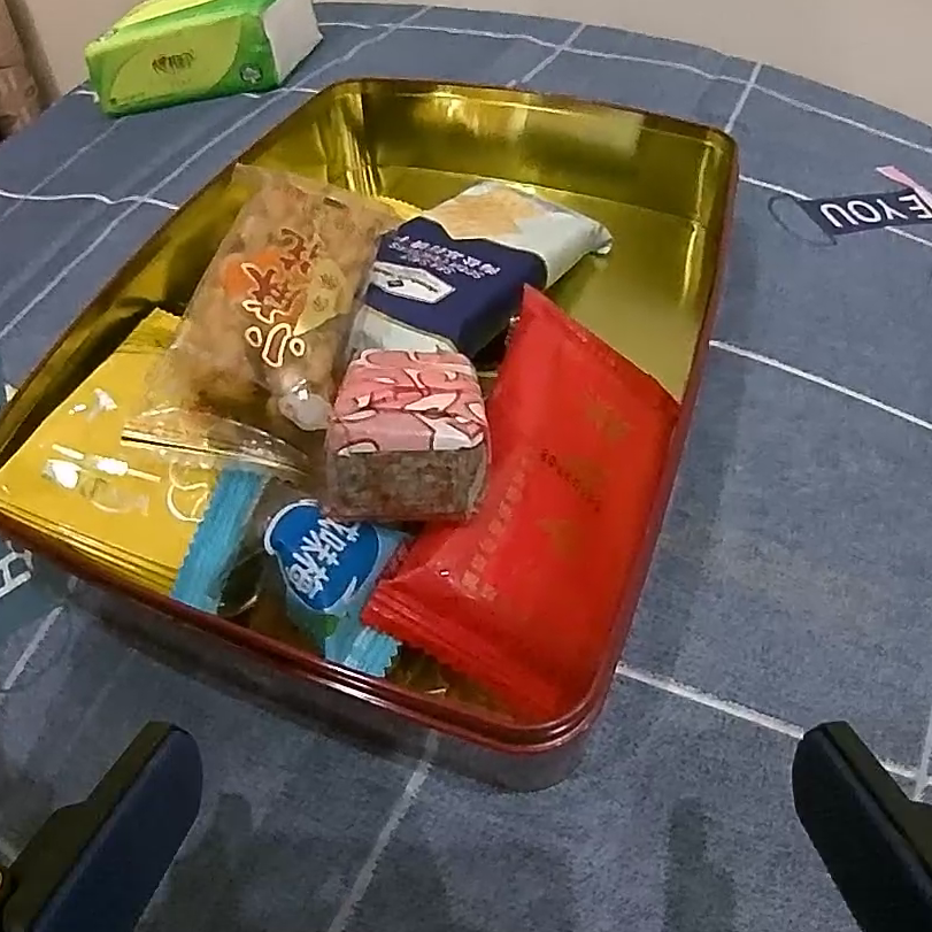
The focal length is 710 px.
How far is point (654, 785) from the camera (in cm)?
16.2
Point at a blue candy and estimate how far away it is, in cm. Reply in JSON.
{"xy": [329, 565], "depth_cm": 14.2}
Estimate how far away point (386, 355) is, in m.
0.160
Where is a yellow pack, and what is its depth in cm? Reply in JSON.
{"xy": [87, 456], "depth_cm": 15.7}
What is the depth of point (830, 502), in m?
0.203
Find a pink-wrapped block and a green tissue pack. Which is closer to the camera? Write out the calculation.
Pink-wrapped block: at (403, 433), depth ≈ 13.8 cm
Green tissue pack: at (202, 45), depth ≈ 33.2 cm
Depths: 13.8 < 33.2
Closer: pink-wrapped block
